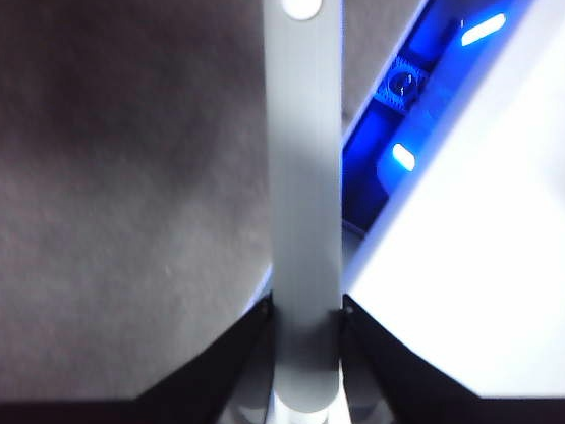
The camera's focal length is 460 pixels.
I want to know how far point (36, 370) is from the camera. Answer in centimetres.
23.4 cm.
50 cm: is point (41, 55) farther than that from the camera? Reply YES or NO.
NO.
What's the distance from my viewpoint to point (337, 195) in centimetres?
10.8 cm.
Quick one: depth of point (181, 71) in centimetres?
19.8 cm.
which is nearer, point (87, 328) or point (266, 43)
Point (266, 43).
